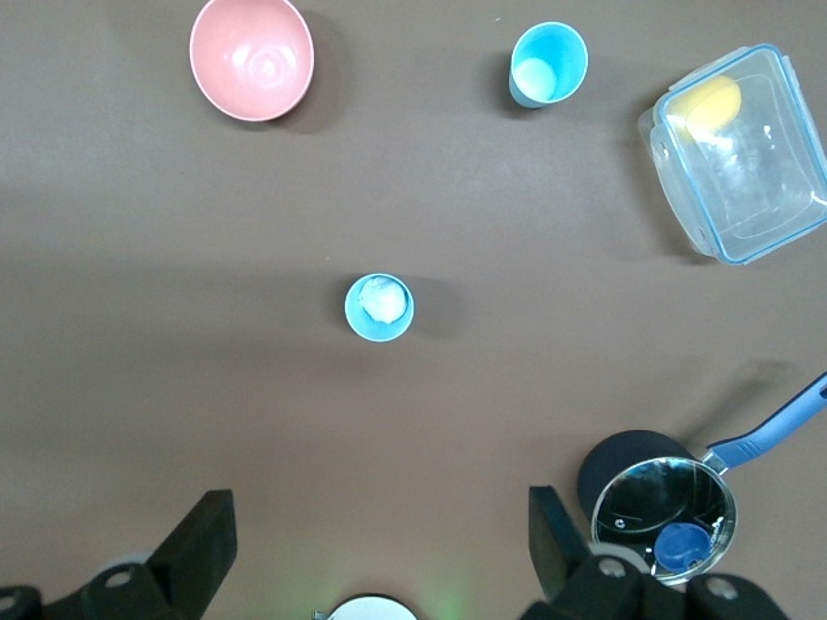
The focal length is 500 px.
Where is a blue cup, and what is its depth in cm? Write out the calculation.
Location: (385, 328)
Opposite edges: (345, 308), (414, 308)
Span in the image = 414 − 345 = 69 px
Real span ≈ 8.2 cm
Distance from the camera = focal length × real span ÷ span in the image = 500 × 8.2 ÷ 69 = 59.4 cm
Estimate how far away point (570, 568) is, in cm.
11.2
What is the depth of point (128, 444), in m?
0.69
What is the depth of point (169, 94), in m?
0.59
